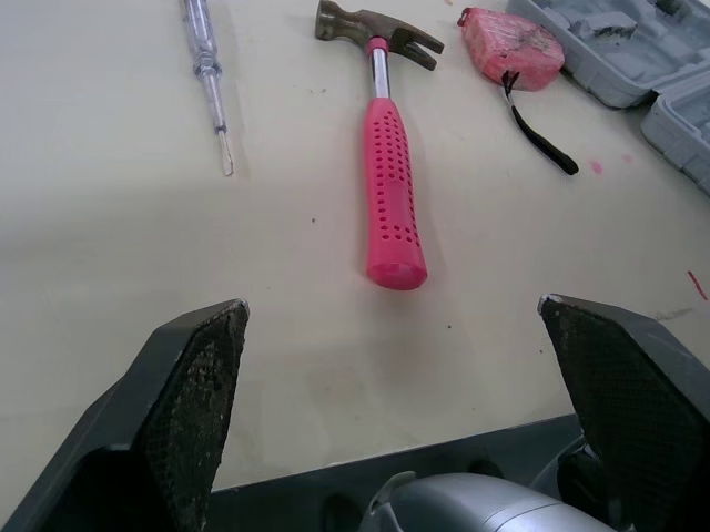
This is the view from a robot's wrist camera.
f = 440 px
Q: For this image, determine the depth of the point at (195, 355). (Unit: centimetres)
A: 7.3
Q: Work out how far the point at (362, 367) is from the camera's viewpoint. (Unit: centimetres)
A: 14.5
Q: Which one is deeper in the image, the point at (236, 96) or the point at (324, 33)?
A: point at (324, 33)
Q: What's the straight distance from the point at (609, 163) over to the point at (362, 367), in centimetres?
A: 19.0
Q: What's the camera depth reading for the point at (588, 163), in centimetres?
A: 23.6
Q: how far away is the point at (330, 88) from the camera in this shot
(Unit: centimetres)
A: 21.4
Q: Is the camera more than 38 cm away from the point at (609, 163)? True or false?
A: False
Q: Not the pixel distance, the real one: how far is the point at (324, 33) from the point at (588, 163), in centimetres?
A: 15.9
